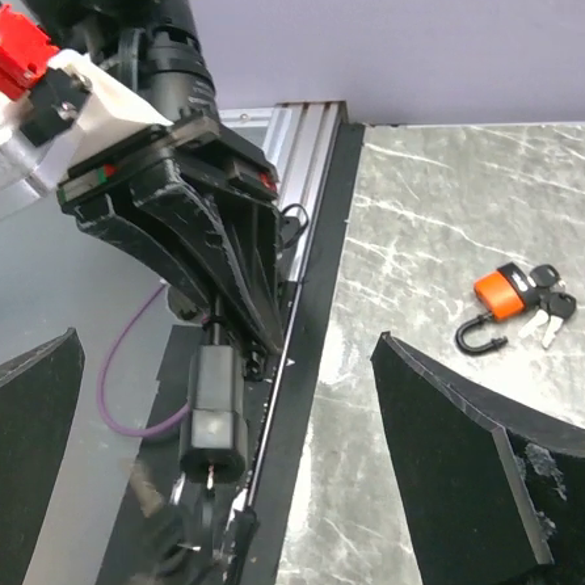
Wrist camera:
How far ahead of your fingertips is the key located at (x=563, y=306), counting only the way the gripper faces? 20.4 centimeters
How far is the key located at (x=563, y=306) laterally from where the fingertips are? Right: 29.3 centimeters
